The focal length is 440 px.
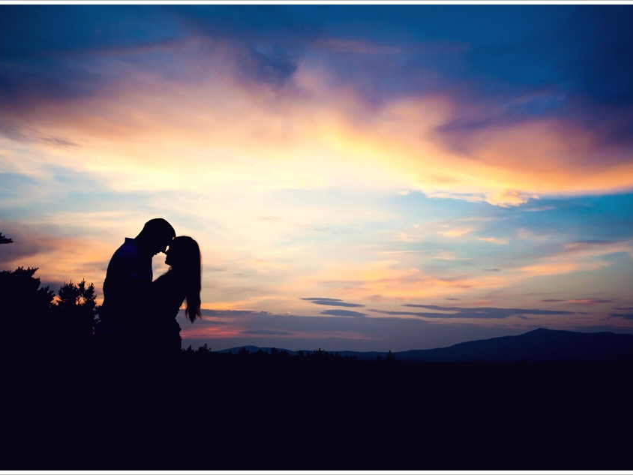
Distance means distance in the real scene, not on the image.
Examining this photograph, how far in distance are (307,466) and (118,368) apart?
9.89ft

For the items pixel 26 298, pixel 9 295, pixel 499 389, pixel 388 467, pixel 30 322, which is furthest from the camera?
pixel 26 298

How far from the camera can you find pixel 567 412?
5.58 m

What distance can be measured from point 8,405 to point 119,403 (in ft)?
4.33

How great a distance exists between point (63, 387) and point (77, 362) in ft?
2.82

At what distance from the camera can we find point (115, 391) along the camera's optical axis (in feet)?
18.7

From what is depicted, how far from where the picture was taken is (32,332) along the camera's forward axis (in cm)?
934

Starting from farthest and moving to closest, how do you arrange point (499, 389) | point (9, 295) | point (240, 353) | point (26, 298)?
point (26, 298) > point (9, 295) > point (240, 353) > point (499, 389)

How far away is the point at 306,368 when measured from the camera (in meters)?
7.62

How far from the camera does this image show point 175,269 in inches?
245

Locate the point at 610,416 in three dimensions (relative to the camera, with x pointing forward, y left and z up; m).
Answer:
(5.43, -3.61, -2.19)

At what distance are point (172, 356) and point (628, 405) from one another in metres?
6.10

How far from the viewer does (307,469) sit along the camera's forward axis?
14.6 ft

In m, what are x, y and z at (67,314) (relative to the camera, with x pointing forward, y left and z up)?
(35.67, 20.38, -6.32)

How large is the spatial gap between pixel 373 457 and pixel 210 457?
5.50ft

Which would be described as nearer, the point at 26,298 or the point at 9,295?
the point at 9,295

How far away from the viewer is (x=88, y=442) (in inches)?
184

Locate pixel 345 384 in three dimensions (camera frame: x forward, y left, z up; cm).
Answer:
(656, -43, -220)

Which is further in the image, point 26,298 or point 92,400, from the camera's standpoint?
point 26,298

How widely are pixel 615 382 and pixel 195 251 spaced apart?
21.6 ft

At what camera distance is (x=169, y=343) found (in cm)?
614

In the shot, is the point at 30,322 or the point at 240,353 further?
the point at 30,322

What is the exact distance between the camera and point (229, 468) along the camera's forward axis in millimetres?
4419
